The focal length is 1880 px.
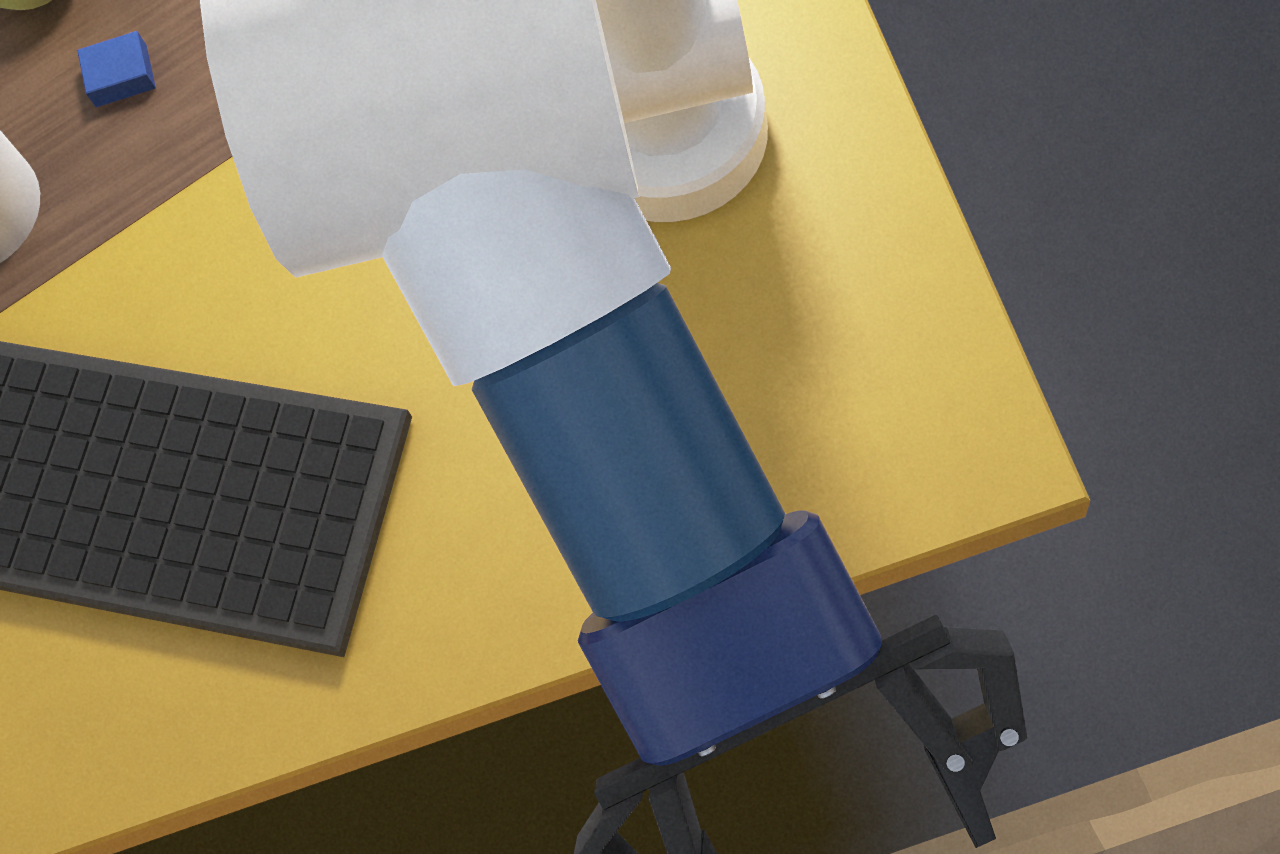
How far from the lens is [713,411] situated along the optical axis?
1.516 ft

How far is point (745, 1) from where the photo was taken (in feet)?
3.429

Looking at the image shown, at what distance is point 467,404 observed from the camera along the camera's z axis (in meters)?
0.976

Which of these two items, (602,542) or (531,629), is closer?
(602,542)

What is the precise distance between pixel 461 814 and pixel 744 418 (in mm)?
811

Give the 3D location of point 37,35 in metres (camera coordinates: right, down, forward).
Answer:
(-0.351, -0.228, 1.095)

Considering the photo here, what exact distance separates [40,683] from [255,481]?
14.7 cm

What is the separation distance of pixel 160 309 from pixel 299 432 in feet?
0.402

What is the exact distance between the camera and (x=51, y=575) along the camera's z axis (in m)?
0.951

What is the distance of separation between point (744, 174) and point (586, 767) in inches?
31.69

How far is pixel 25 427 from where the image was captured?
38.81 inches

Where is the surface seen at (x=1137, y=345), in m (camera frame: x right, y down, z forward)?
(0.460, -0.075, 1.740)

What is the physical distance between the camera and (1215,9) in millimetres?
1860

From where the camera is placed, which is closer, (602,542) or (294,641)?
(602,542)

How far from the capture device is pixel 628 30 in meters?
0.840

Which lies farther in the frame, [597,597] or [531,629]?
[531,629]

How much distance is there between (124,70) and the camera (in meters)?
1.059
